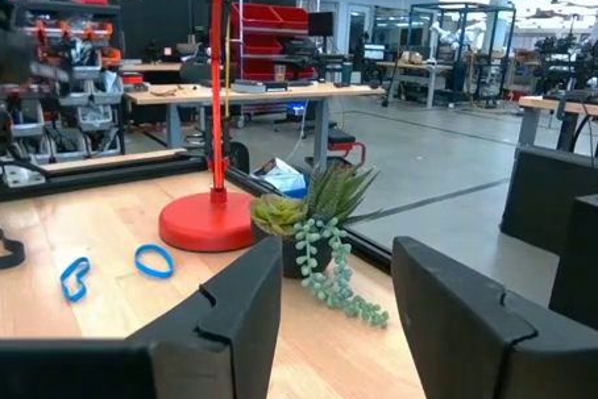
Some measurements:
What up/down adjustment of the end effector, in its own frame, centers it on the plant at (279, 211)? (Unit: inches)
Down by 5.2 inches.

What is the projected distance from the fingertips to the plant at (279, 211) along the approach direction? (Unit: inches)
12.3 inches.

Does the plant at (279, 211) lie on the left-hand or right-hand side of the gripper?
Left.

